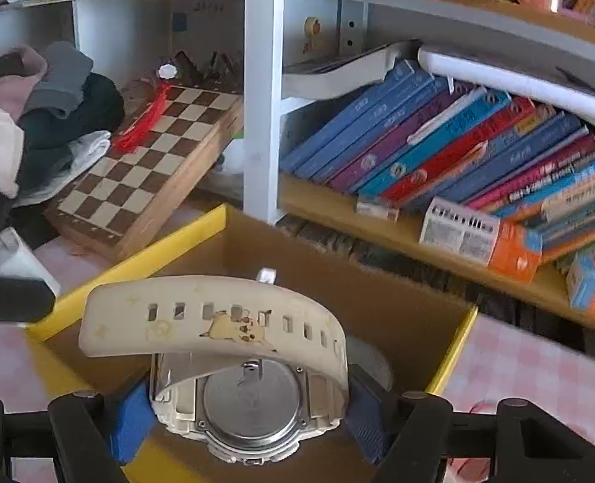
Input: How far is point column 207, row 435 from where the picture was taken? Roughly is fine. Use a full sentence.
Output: The distance from the camera to point column 207, row 435 is 116 millimetres.
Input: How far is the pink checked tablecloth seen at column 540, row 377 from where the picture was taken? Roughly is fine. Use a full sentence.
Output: The distance from the camera to the pink checked tablecloth seen at column 540, row 377 is 416 millimetres.
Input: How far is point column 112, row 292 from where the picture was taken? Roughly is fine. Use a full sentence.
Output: The distance from the camera to point column 112, row 292 is 102 millimetres.
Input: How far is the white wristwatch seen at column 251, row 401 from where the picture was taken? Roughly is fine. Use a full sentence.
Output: The distance from the camera to the white wristwatch seen at column 251, row 401 is 118 millimetres.
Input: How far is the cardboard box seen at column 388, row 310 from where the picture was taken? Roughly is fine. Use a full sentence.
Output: The distance from the camera to the cardboard box seen at column 388, row 310 is 355 millimetres.
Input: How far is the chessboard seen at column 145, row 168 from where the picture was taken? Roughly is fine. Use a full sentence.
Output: The distance from the camera to the chessboard seen at column 145, row 168 is 540 millimetres.
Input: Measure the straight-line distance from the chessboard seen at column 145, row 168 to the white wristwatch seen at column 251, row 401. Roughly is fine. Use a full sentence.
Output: The segment joining the chessboard seen at column 145, row 168 and the white wristwatch seen at column 251, row 401 has a length of 475 millimetres.
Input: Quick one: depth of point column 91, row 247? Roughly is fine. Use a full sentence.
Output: Point column 91, row 247 sits 514 millimetres from the camera.
